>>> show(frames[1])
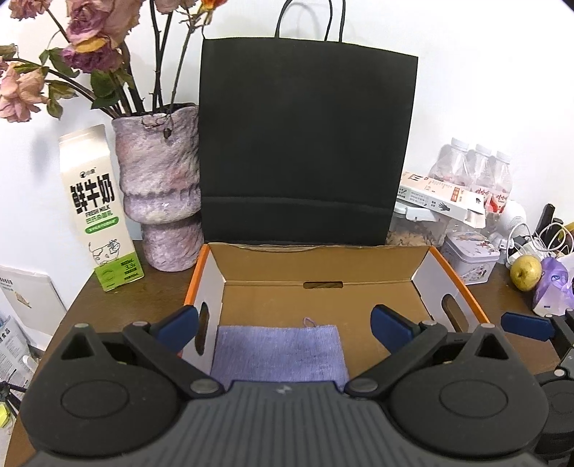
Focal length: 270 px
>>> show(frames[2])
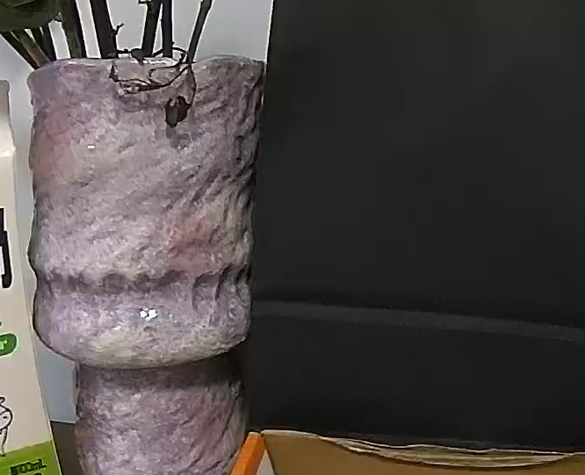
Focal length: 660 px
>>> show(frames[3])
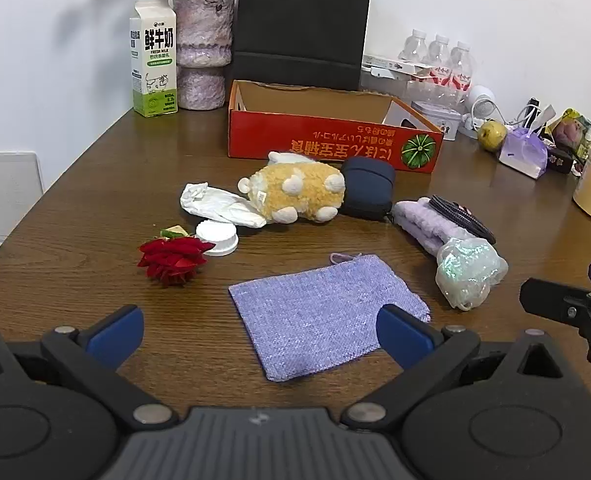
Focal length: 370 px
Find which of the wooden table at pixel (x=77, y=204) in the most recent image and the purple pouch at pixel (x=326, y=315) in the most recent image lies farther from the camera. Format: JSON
{"estimate": "wooden table"}
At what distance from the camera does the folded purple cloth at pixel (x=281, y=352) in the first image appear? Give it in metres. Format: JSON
{"estimate_m": 0.277}
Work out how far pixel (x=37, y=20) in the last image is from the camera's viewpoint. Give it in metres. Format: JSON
{"estimate_m": 0.602}
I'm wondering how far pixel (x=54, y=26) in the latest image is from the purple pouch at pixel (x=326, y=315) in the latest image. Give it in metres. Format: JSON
{"estimate_m": 0.890}
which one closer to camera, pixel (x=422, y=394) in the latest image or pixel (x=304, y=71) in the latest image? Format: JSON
{"estimate": "pixel (x=422, y=394) in the latest image"}
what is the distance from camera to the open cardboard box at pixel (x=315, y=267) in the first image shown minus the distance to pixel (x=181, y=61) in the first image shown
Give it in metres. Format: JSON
{"estimate_m": 0.147}
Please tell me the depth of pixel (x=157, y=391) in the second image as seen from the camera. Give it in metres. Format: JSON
{"estimate_m": 0.330}
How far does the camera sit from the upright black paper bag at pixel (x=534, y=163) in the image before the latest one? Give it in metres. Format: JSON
{"estimate_m": 0.271}
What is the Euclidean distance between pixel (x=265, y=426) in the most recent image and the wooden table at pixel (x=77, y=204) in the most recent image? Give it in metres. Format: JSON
{"estimate_m": 0.398}
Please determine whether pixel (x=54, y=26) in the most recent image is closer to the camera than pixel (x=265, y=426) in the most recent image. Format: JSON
{"estimate": false}
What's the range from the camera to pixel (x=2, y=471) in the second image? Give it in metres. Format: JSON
{"estimate_m": 0.309}
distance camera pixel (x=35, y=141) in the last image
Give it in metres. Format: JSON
{"estimate_m": 0.787}
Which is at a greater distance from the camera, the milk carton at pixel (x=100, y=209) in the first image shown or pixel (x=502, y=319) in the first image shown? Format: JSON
{"estimate": "milk carton at pixel (x=100, y=209) in the first image shown"}
